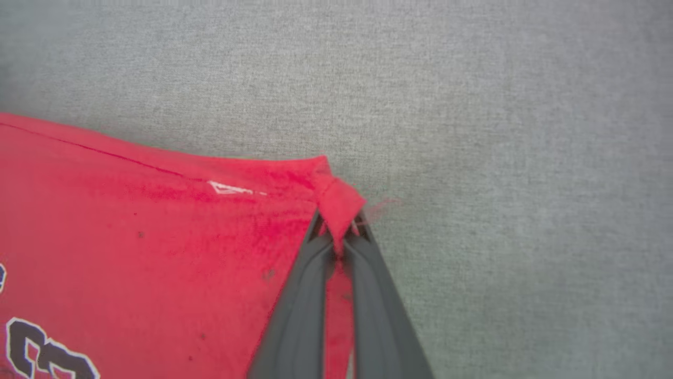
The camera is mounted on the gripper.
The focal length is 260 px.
The spot at pixel (x=113, y=16) has a depth from the camera of 20cm.
The distance separating the spot at pixel (x=380, y=169) and the spot at pixel (x=523, y=268) is roughly 9cm.
Measured point to point, the spot at pixel (x=181, y=358) and the spot at pixel (x=430, y=320) are 14cm apart.
The actual distance between the spot at pixel (x=167, y=292) and the spot at pixel (x=113, y=16) is close to 22cm.
